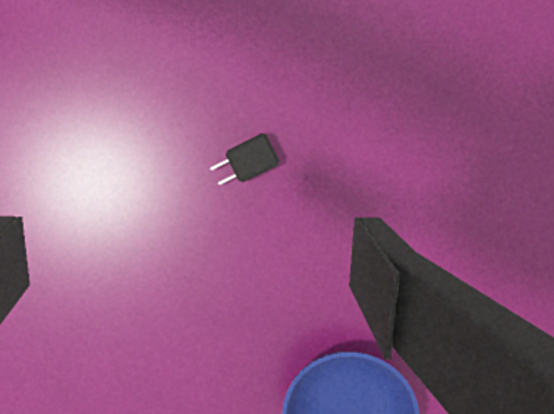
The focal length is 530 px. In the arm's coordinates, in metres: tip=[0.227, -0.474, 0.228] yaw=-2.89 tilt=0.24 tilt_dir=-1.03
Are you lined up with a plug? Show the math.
Plug: pixel (251, 158)
Going straight down, the gripper lands at: (231, 193)
Offset right in the picture ≈ 0.016 m
Offset up in the picture ≈ 0.028 m
Picture right, in the arm's axes = (cos(yaw), sin(yaw)) = (cos(-2.89), sin(-2.89)) = (-0.969, -0.249)
Picture up, in the arm's axes = (-sin(yaw), cos(yaw)) = (0.249, -0.969)
Move = offset right × picture right + offset up × picture up = 0.016 × (-0.969, -0.249) + 0.028 × (0.249, -0.969) = (-0.009, -0.031) m
New position = tip + move = (0.227, -0.474) + (-0.009, -0.031) = (0.218, -0.505) m
Length of the move = √((-0.009)² + (-0.031)²) = 0.032 m
Lined up (within 0.02 m)? 0.032 ≥ 0.02, so no
